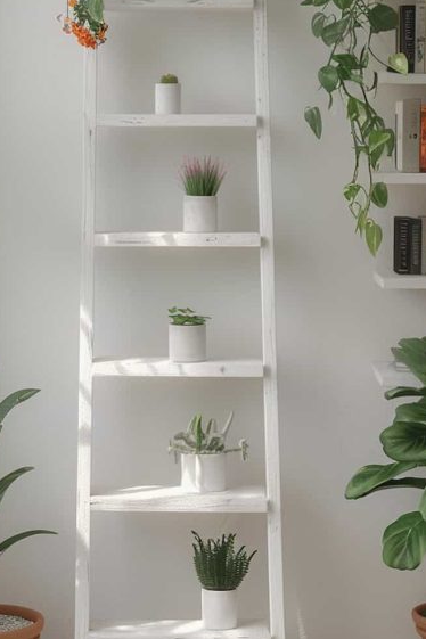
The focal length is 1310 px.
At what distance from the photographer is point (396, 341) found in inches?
150

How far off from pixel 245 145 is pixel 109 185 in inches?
16.1

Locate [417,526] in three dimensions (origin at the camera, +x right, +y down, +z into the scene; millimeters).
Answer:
(529, 536, 3391)

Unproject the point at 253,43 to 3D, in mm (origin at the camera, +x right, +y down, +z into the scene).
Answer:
(115, -785, 3720)

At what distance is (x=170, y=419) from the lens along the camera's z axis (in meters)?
3.82

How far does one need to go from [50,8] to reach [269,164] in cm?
78

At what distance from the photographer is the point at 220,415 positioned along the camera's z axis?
3.82m

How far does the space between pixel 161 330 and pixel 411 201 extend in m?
0.82

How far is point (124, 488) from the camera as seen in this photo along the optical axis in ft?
12.5

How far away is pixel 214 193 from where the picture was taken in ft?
11.9

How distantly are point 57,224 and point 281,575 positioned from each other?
118cm

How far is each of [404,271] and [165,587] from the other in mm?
1155

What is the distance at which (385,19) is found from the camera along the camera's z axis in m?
3.46

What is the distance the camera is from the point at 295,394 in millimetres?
3812

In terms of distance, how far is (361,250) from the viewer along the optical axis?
3.78 m

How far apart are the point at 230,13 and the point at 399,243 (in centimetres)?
82

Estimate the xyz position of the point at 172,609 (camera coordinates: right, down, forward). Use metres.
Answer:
(-0.12, 0.85, 3.84)

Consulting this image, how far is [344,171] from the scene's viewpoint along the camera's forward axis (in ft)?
12.3
